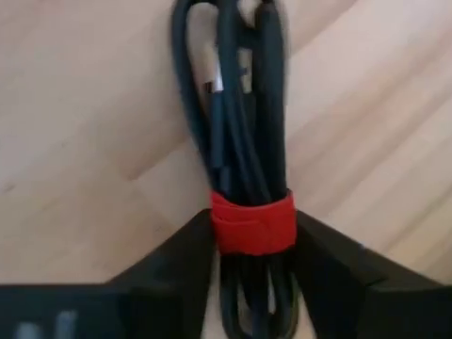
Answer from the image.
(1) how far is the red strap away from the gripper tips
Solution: 31mm
